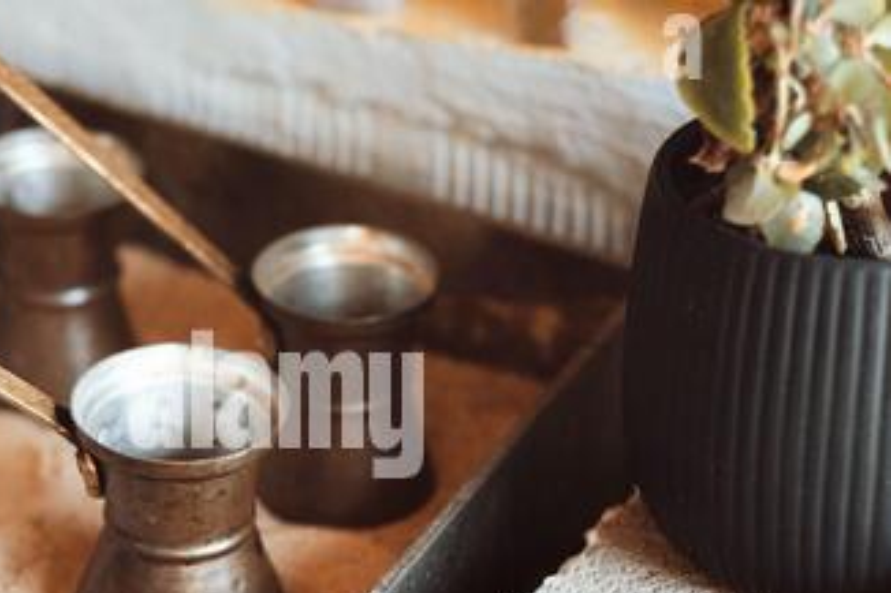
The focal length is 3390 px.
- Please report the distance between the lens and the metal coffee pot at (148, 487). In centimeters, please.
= 105
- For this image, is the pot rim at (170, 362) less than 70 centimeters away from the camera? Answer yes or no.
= no
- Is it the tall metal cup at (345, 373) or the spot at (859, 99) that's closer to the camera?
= spot at (859, 99)
